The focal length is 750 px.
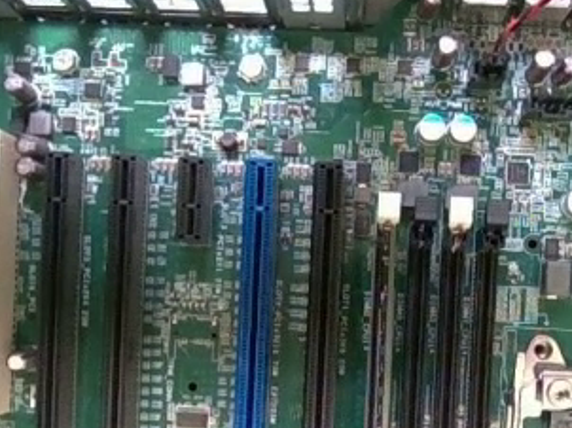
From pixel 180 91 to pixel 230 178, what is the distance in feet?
0.102

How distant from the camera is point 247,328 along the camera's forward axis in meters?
0.222

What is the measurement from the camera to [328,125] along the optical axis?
0.772 feet

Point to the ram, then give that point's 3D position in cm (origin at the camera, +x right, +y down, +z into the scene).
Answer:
(383, 423), at (3.0, 6.4, 22.1)

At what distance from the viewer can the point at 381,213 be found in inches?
8.38

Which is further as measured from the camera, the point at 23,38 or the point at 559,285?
the point at 23,38

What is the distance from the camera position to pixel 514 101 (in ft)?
0.757

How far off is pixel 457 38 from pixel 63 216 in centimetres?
13.2

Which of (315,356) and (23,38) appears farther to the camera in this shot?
(23,38)

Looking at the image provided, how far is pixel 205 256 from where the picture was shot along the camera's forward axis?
0.234 m

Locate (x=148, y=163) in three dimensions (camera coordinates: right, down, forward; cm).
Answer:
(-4.2, -1.5, 23.9)

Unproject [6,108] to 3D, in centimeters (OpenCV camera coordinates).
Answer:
(-8.7, -3.2, 24.4)

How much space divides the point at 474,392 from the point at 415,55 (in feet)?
0.344

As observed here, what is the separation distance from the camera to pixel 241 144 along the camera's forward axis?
0.237 m

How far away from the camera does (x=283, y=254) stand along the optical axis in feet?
0.761

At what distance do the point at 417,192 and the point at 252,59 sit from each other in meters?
0.065

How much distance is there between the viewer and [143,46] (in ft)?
0.799
